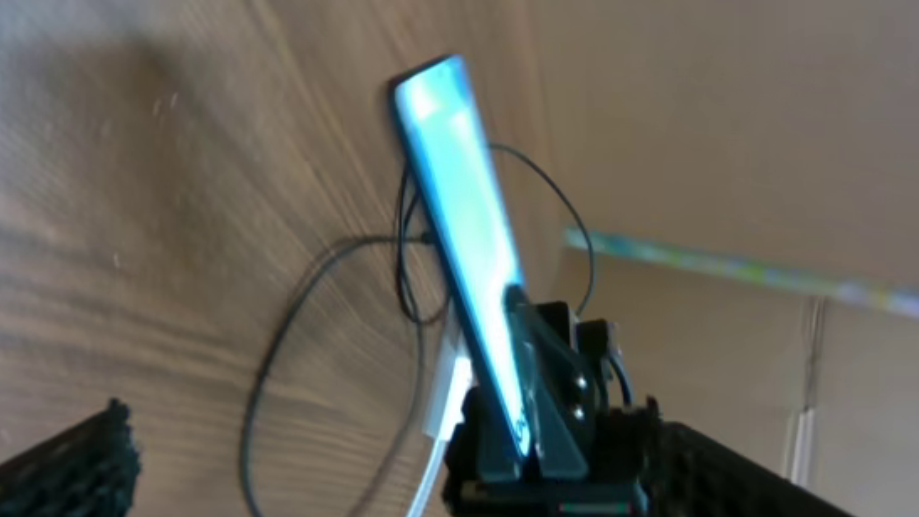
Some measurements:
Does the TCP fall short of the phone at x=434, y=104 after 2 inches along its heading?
yes
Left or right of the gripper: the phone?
Going by the photo, right.
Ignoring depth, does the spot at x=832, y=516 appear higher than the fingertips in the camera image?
No.
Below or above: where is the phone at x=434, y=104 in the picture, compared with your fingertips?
The phone at x=434, y=104 appears above the fingertips in the picture.
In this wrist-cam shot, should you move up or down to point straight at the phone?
It's up.
